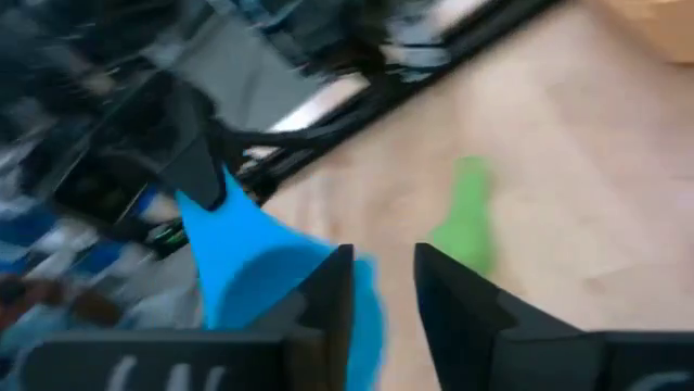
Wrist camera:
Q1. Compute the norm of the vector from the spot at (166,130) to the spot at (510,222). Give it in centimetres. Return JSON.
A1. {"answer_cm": 27.2}

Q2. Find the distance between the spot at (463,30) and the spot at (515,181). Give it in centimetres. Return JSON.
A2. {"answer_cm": 24.1}

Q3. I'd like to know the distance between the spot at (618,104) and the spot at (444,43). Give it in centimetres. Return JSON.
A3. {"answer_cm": 23.2}

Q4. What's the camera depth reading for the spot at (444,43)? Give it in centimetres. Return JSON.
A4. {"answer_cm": 46.1}

